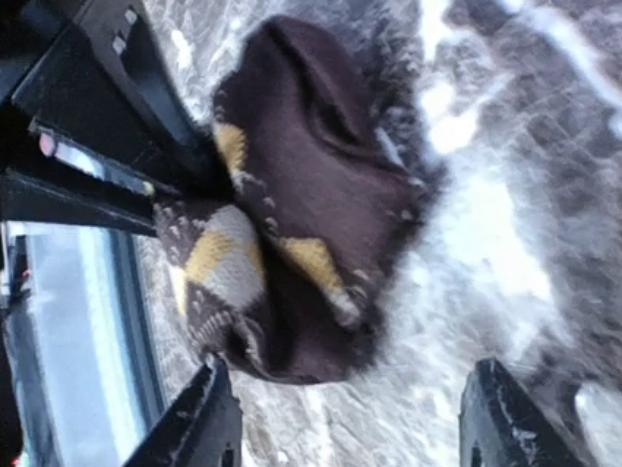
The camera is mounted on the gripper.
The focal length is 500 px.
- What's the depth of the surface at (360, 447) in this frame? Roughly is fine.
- Depth: 13 cm.
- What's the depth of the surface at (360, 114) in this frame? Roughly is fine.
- Depth: 11 cm.
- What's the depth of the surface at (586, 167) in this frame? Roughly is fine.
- Depth: 8 cm.
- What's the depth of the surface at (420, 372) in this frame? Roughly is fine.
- Depth: 11 cm.
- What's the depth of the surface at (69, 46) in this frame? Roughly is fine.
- Depth: 8 cm.
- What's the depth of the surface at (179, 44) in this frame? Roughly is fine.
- Depth: 21 cm.
